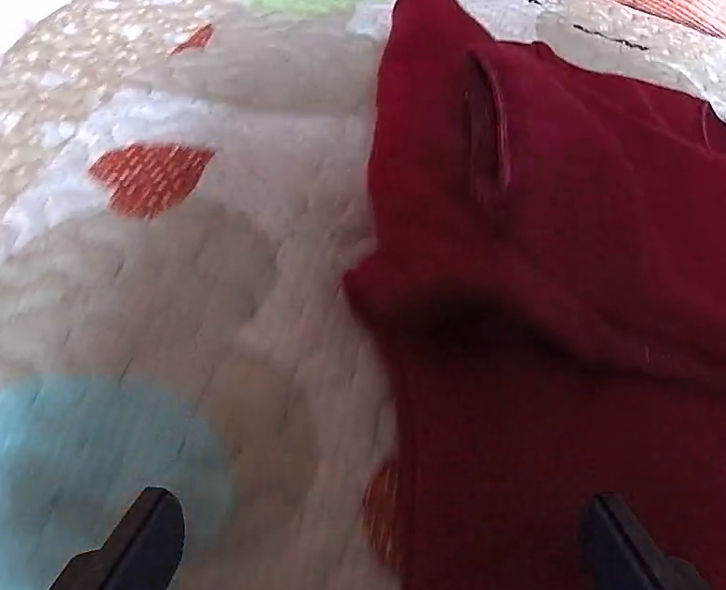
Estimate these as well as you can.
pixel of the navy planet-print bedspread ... Can't see any navy planet-print bedspread.
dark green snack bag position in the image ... Not visible.
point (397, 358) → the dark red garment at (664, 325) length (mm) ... 78
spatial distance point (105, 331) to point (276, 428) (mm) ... 56
